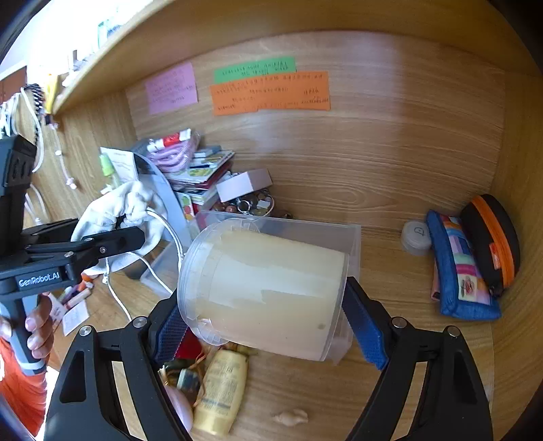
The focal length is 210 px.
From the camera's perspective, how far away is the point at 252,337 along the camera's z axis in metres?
0.077

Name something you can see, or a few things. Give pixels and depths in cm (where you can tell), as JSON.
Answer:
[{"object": "cream-filled tub", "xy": [268, 292], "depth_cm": 7.5}, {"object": "clear bin", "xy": [351, 237]}]

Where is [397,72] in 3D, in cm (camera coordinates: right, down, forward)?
(18.4, -21.8, 19.3)

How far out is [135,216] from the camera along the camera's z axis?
0.135 meters

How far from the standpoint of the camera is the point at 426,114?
8.30 inches

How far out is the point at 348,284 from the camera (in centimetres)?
9.4

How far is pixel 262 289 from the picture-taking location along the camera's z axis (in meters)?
0.075

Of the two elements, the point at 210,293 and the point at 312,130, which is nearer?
the point at 210,293

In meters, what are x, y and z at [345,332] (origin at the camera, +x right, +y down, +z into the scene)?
(0.068, 0.094, 0.158)

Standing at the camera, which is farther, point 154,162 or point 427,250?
point 154,162

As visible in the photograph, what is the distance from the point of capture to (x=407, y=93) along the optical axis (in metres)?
0.207

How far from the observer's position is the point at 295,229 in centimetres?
29.7

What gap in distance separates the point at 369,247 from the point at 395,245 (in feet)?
0.169

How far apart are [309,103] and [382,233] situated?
0.261m

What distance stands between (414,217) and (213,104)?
42.4cm

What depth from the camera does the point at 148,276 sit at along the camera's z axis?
24.3cm

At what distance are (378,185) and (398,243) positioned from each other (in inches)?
4.33
